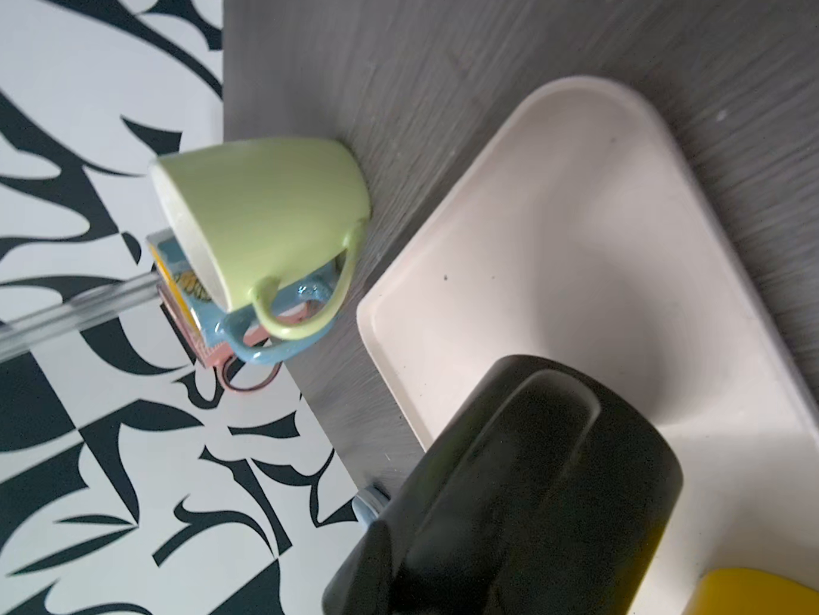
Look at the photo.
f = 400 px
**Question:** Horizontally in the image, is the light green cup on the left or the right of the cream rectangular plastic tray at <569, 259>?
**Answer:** Left.

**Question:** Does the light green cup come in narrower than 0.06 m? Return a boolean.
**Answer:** False

